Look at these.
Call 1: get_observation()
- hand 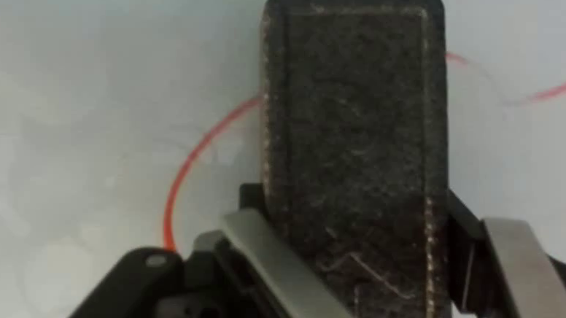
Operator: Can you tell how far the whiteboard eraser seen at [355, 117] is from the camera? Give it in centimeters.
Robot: 14.0 cm
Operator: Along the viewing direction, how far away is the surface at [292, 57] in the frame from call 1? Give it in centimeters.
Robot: 13.9 cm
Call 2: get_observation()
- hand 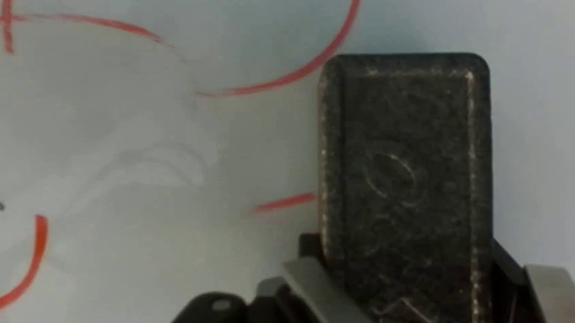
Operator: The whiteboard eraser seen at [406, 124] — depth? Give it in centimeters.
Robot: 14.1 cm
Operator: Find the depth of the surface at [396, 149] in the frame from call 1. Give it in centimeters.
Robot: 14.1 cm
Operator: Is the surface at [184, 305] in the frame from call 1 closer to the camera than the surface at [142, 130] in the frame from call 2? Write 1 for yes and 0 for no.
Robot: 1
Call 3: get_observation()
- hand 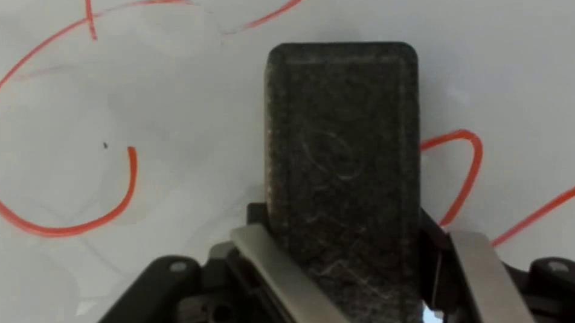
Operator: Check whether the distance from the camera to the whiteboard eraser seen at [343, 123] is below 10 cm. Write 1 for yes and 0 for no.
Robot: 0
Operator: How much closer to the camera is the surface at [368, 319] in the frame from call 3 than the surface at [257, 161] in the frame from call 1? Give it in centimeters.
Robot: 4.7 cm
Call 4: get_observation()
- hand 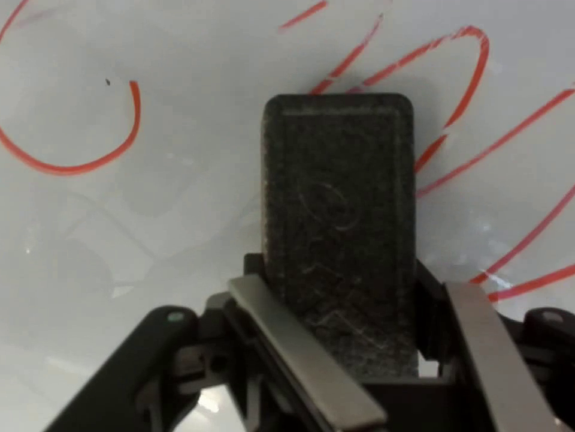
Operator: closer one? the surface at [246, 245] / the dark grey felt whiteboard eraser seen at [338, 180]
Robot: The dark grey felt whiteboard eraser seen at [338, 180]
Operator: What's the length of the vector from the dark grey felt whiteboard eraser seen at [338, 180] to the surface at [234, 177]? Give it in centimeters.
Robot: 5.9 cm
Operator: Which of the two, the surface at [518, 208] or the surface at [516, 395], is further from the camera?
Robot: The surface at [518, 208]
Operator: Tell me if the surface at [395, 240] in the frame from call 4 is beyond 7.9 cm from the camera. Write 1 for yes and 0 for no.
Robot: 1
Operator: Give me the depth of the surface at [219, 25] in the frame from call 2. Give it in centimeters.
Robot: 17.6 cm
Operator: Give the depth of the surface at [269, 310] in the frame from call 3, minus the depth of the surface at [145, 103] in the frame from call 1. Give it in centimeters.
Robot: -9.0 cm
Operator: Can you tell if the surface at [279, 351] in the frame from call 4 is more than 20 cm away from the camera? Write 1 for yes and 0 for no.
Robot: 0
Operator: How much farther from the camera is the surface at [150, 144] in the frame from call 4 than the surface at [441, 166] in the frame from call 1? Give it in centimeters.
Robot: 4.6 cm
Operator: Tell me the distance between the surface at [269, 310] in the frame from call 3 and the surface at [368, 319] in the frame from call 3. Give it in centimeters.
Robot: 5.8 cm
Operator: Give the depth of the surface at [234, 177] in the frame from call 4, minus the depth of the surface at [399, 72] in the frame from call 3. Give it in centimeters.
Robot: 4.0 cm
